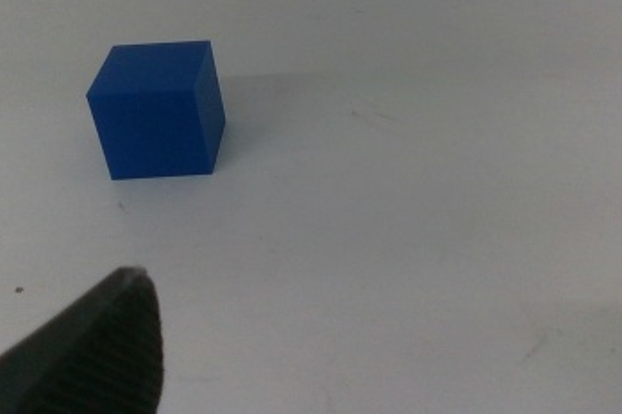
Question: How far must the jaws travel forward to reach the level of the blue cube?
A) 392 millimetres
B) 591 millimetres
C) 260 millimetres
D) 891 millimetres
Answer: C) 260 millimetres

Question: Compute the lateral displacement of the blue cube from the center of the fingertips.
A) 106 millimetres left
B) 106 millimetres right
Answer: A) 106 millimetres left

